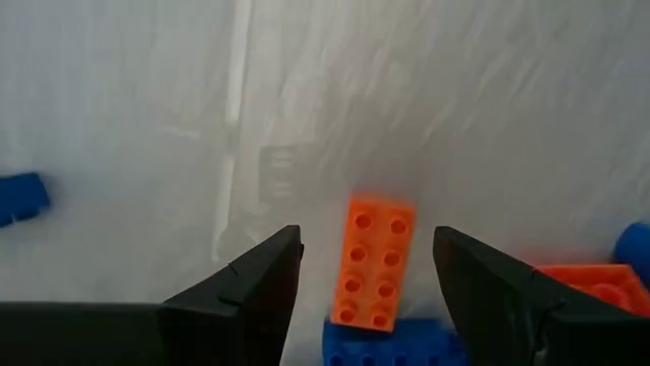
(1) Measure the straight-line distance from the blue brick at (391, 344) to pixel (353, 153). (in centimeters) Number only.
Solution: 9.8
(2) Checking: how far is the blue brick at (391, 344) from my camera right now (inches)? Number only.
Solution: 6.5
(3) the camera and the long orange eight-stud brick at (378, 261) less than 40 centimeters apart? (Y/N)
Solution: Y.
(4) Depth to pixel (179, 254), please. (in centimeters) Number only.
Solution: 18.3
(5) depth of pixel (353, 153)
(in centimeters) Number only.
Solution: 16.7
